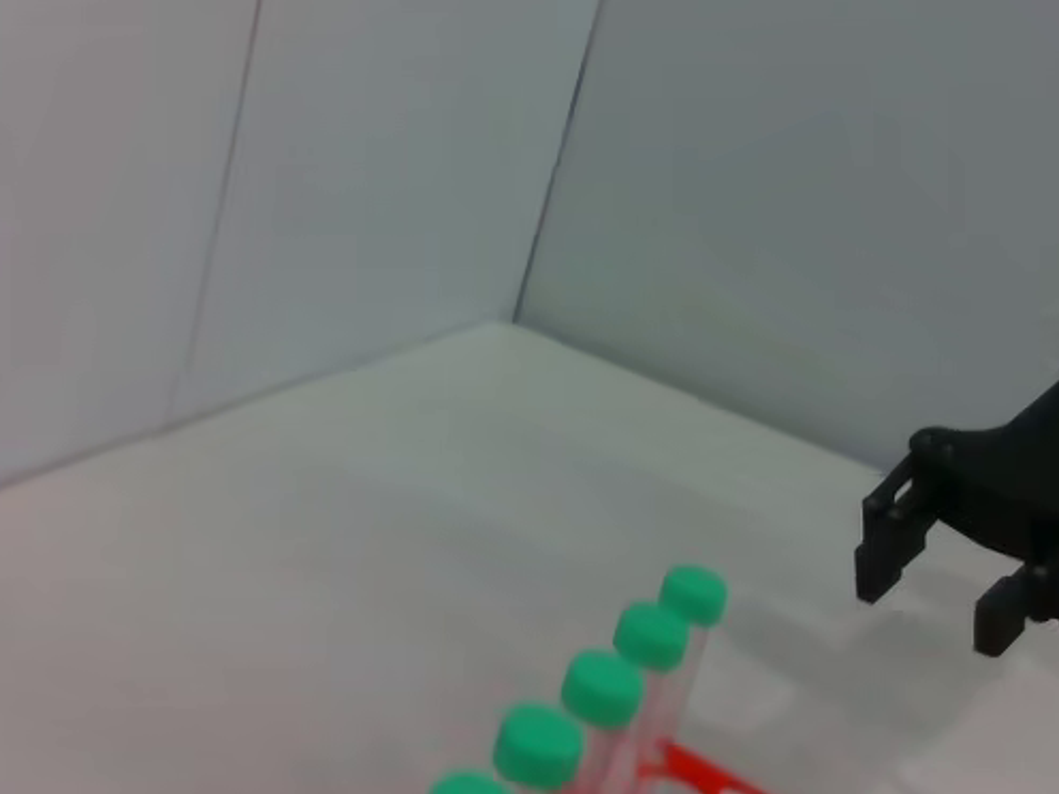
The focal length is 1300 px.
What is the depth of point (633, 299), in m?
0.97
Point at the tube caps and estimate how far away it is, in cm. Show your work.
Pixel: (605, 688)
Endpoints: (568, 672), (637, 706)
Size in pixels = sqrt((637 - 568)^2 + (706 - 672)^2) = 77 px
Real size ≈ 2.0 cm
Distance from the camera = focal length * real size / size in pixels = 1300 * 2.0 / 77 = 33.8 cm
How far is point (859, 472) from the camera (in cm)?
89.7
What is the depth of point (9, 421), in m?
0.55
